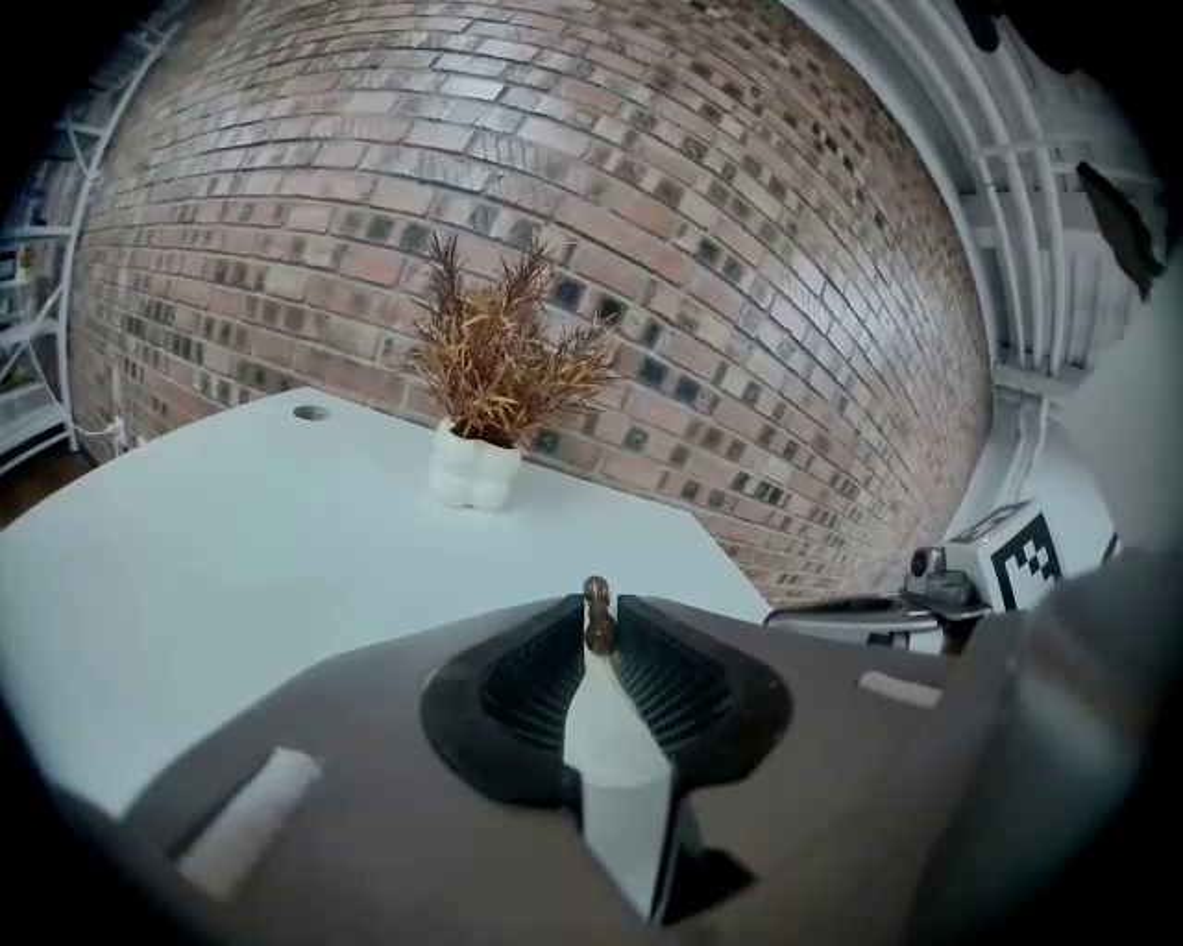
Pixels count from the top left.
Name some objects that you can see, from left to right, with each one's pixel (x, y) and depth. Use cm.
- white vase: [463, 472]; 26.9 cm
- dried brown plant: [487, 355]; 21.6 cm

